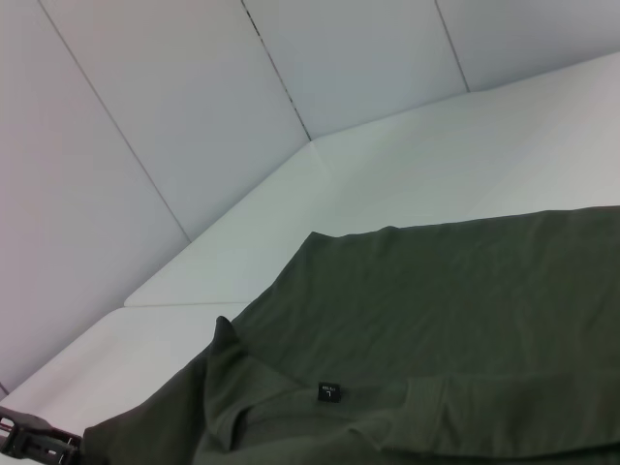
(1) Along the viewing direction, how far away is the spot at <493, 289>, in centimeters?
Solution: 49.8
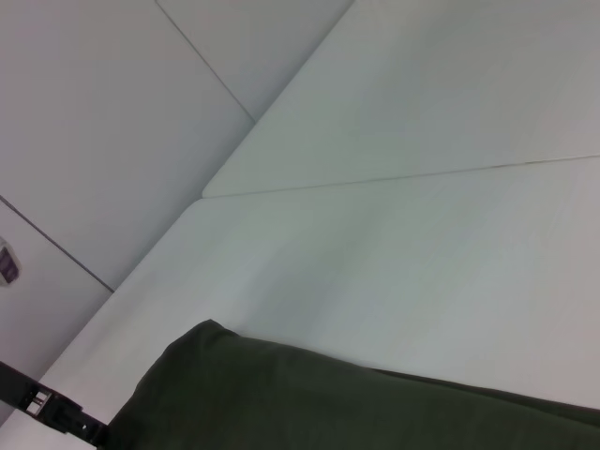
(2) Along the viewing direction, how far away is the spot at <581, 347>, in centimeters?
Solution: 33.3
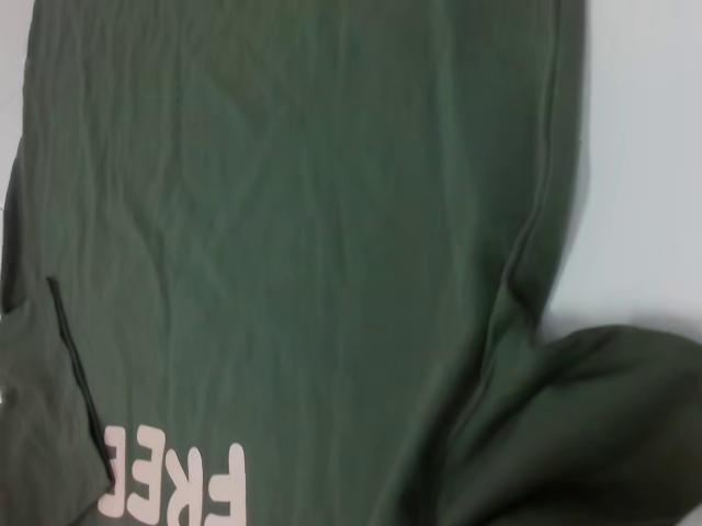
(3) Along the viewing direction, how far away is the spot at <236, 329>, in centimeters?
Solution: 34.3
